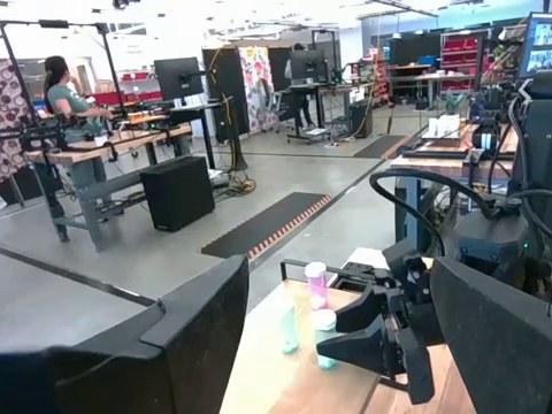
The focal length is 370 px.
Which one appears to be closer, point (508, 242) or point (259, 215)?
point (508, 242)

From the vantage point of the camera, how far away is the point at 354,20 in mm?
5268

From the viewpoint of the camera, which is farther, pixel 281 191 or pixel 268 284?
pixel 281 191

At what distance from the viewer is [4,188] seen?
4046mm

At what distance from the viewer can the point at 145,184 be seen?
3.215 meters

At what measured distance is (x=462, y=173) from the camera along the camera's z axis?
1509 mm

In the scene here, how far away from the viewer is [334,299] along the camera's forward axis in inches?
20.05

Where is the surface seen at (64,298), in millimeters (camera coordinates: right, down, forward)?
(-1354, 592, 2534)

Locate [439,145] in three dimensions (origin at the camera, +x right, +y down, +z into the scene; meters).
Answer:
(0.824, -0.310, 1.797)

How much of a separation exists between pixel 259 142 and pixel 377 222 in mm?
3550

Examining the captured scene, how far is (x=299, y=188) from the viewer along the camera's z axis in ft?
13.001

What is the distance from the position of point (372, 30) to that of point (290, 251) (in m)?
4.017

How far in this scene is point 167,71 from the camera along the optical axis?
11.893 feet

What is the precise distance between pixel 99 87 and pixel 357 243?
3.257 metres

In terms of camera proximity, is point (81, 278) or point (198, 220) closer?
point (81, 278)

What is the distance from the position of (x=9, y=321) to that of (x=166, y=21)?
3985mm

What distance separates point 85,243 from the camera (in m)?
3.305
